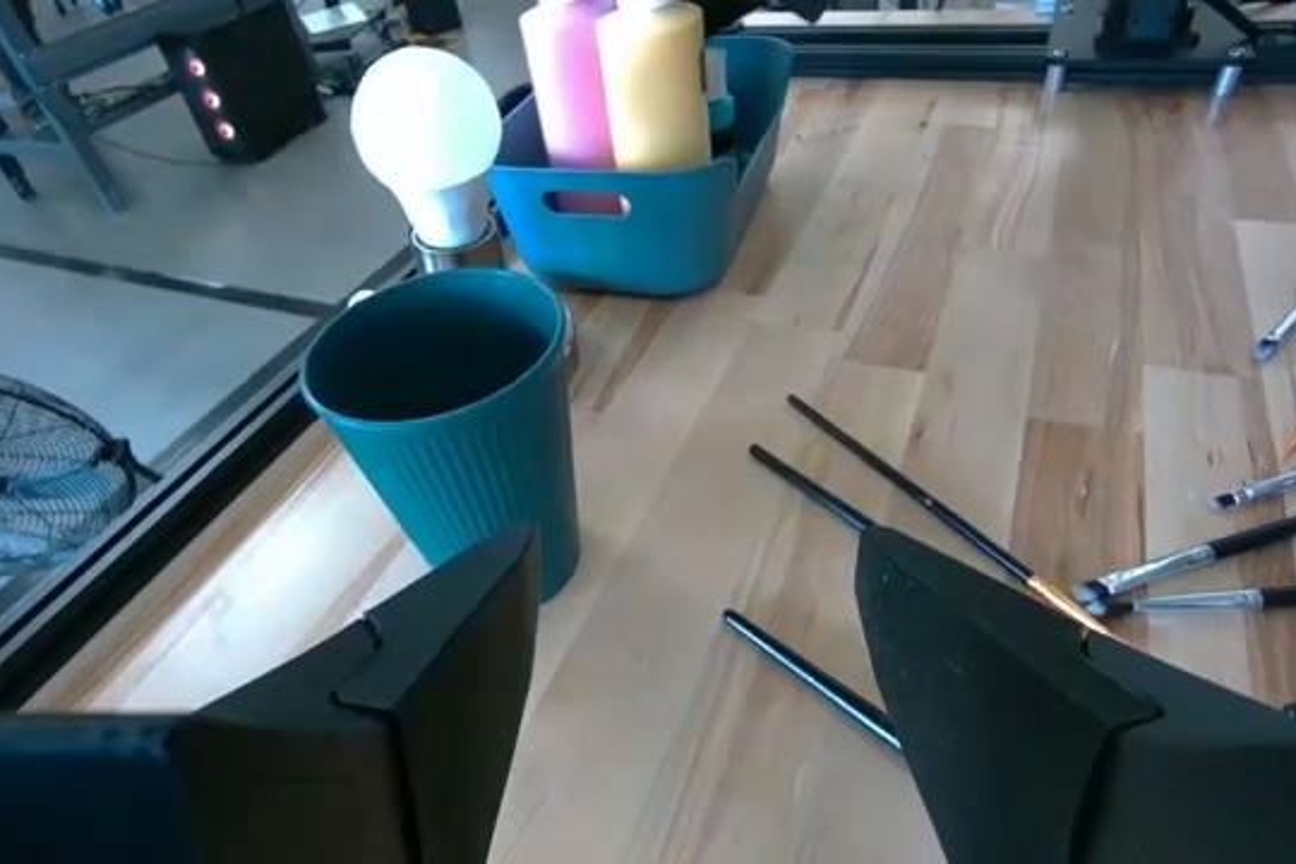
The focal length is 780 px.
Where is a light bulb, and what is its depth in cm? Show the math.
Pixel: (428, 133)
Endpoints: (356, 147), (500, 147)
Span in the image = 500 - 356 = 144 px
True span: about 5.6 cm
Depth = focal length * true span / span in the image = 780 * 5.6 / 144 = 30.3 cm
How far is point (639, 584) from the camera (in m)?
0.29
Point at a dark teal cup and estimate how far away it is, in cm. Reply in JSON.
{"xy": [447, 421], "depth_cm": 21.0}
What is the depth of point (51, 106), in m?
2.90
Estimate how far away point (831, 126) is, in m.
0.58
